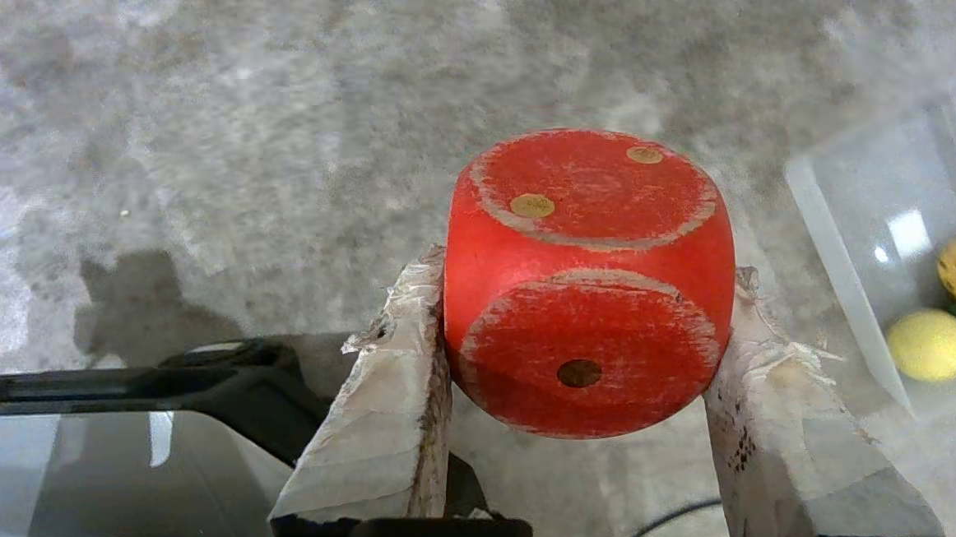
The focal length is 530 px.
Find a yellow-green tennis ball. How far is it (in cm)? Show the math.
Location: (930, 340)
Opposite edges: (918, 312), (945, 380)
Span in the image = √((945 - 918)² + (380 - 312)²) = 73 px
Actual span ≈ 7.0 cm
Depth = focal length · actual span / span in the image = 530 · 7.0 / 73 = 50.8 cm
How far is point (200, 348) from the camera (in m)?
0.581
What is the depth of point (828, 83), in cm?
48.5
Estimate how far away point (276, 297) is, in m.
0.567
